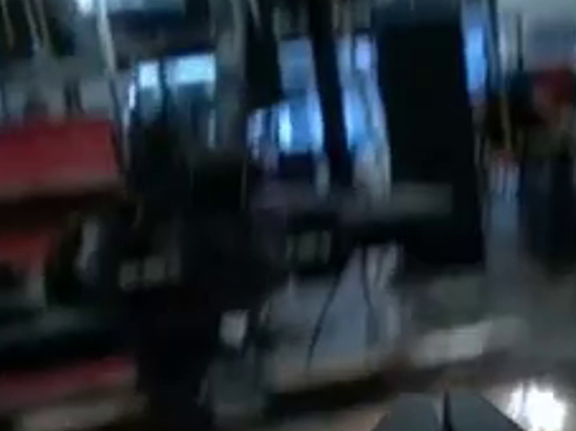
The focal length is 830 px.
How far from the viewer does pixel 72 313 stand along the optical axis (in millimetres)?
1082

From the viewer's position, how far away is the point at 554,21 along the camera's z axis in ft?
13.935

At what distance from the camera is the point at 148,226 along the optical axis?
1.998 ft

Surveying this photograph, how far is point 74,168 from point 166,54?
168.0 cm

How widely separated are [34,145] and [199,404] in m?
1.816

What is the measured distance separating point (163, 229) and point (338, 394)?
267 mm

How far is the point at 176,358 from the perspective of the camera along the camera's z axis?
74.2 centimetres

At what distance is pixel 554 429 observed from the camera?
0.643 m

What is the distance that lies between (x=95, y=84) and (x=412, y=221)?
9.957 feet

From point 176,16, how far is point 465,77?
2166mm

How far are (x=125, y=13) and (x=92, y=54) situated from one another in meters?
0.240

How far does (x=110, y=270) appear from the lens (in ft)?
1.922

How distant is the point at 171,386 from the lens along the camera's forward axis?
29.28 inches

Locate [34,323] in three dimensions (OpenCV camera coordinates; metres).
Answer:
(-0.321, 0.139, 1.065)

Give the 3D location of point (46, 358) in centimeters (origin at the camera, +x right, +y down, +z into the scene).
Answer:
(-29.8, 17.9, 103.3)

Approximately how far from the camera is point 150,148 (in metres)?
0.652

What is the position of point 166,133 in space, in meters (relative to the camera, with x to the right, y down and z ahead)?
(-0.093, -0.062, 0.652)

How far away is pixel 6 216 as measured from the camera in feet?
7.929
